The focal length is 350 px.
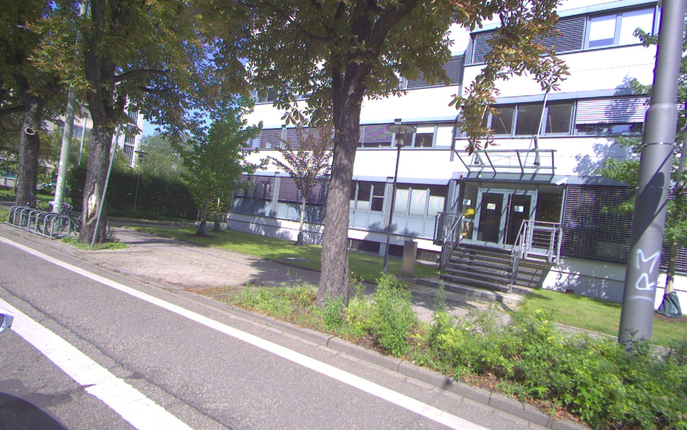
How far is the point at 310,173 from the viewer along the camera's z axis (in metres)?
17.5

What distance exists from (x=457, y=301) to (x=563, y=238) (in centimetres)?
691

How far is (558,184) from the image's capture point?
12.9 meters

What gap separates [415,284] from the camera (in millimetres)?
10335

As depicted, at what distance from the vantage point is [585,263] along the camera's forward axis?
1258 cm

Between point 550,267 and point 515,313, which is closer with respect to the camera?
point 515,313

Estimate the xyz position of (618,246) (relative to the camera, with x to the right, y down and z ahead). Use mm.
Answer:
(9526, 741, 12305)

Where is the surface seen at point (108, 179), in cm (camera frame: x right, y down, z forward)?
(-652, -119, 971)

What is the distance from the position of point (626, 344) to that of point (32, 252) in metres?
12.7

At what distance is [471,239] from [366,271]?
5.55m

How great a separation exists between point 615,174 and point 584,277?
4.43m

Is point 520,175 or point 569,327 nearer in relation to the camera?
point 569,327

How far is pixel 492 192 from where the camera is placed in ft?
47.4

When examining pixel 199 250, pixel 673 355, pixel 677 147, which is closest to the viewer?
pixel 677 147

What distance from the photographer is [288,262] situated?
1171cm

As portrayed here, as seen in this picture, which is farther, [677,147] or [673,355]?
[673,355]

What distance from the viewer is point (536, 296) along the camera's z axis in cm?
1020

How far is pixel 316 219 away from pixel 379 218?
423cm

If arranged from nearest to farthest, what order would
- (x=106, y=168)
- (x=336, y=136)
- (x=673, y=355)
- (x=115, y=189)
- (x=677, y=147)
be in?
(x=677, y=147), (x=336, y=136), (x=673, y=355), (x=106, y=168), (x=115, y=189)

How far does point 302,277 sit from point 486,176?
30.2ft

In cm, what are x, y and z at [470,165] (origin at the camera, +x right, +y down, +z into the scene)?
(523, -237, 1472)

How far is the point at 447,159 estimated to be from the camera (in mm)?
17150

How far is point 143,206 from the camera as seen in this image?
82.8ft
